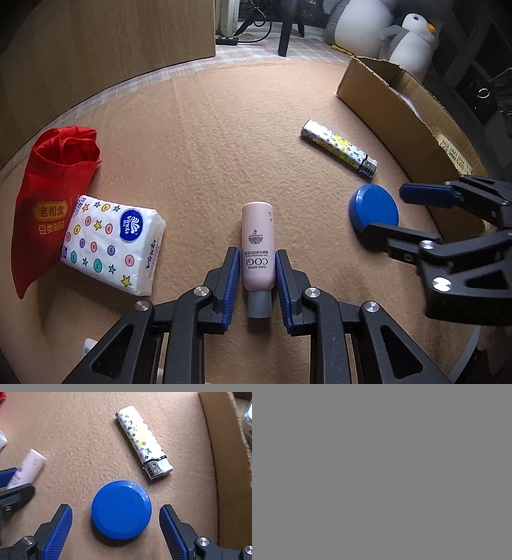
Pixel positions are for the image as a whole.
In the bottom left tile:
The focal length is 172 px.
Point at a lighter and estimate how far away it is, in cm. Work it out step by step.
Position in the image: (142, 445)
Edge pixels: (132, 447), (154, 436)
Size in pixels = sqrt((154 - 132)^2 + (447 - 436)^2) = 25 px
Real size: about 2.4 cm
Distance from the camera = focal length * real size / size in pixels = 172 * 2.4 / 25 = 16.5 cm
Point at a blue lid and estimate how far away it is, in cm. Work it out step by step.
Position in the image: (121, 513)
Edge pixels: (107, 538), (135, 482)
Size in pixels = sqrt((135 - 107)^2 + (538 - 482)^2) = 63 px
Real size: about 5.1 cm
Distance from the camera = focal length * real size / size in pixels = 172 * 5.1 / 63 = 13.9 cm
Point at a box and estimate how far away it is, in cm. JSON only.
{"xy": [221, 426], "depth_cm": 12.9}
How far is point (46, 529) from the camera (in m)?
0.085
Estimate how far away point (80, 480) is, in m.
0.163
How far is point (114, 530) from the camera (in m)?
0.129
